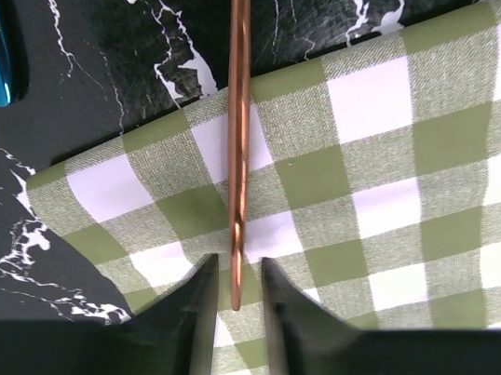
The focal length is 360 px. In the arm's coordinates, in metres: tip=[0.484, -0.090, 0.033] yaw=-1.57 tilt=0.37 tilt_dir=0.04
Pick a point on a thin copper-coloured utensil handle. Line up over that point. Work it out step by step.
Thin copper-coloured utensil handle: at (239, 59)
Going straight down, the gripper lands at: (240, 255)
Gap right in the image ≈ -0.001 m
Gap up in the image ≈ 0.077 m
Image right, in the arm's axes = (cos(yaw), sin(yaw)) = (cos(-1.57), sin(-1.57)) = (0.001, -1.000)
Image up, in the arm's axes = (-sin(yaw), cos(yaw)) = (1.000, 0.001)
Move = gap right × image right + gap up × image up = -0.001 × (0.001, -1.000) + 0.077 × (1.000, 0.001) = (0.077, 0.001) m
New position = tip + move = (0.484, -0.090) + (0.077, 0.001) = (0.561, -0.089) m
Distance to move = √(0.077² + 0.001²) = 0.077 m
Lined up already (within 0.02 m)? 0.077 ≥ 0.02, so no
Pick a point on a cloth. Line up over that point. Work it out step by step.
Cloth: at (395, 175)
Going straight down, the gripper lands at: (240, 255)
Gap right in the image ≈ 0.059 m
Gap up in the image ≈ 0.036 m
Image right, in the arm's axes = (cos(yaw), sin(yaw)) = (cos(-1.57), sin(-1.57)) = (0.001, -1.000)
Image up, in the arm's axes = (-sin(yaw), cos(yaw)) = (1.000, 0.001)
Move = gap right × image right + gap up × image up = 0.059 × (0.001, -1.000) + 0.036 × (1.000, 0.001) = (0.036, -0.059) m
New position = tip + move = (0.484, -0.090) + (0.036, -0.059) = (0.520, -0.149) m
Distance to move = √(0.036² + (-0.059)²) = 0.069 m
Lined up already (within 0.02 m)? 0.069 ≥ 0.02, so no
